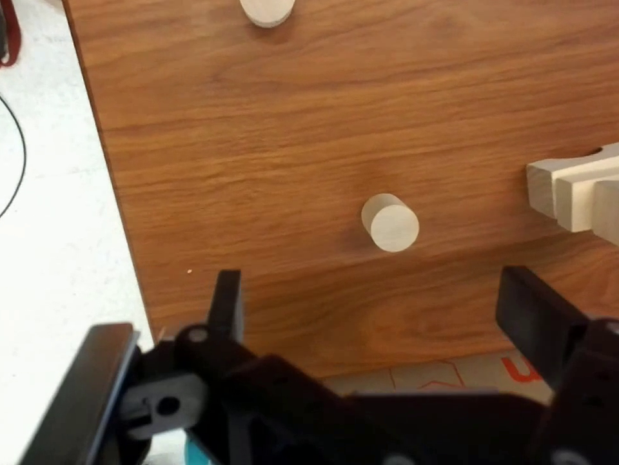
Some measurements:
The estimated distance from the arch at (592, 157) to the spot at pixel (299, 104) is 7.0 inches.
The distance from the camera to the spot at pixel (471, 160) is 12.2 inches.
For the spot at pixel (76, 418) versus the spot at pixel (227, 112), the deeper object is the spot at pixel (227, 112).
In camera coordinates, the spot at pixel (436, 104) has a depth of 11.7 inches.
The camera is separated from the arch at (592, 157) by 11.4 inches.
The camera depth at the spot at pixel (299, 104) is 11.6 inches.
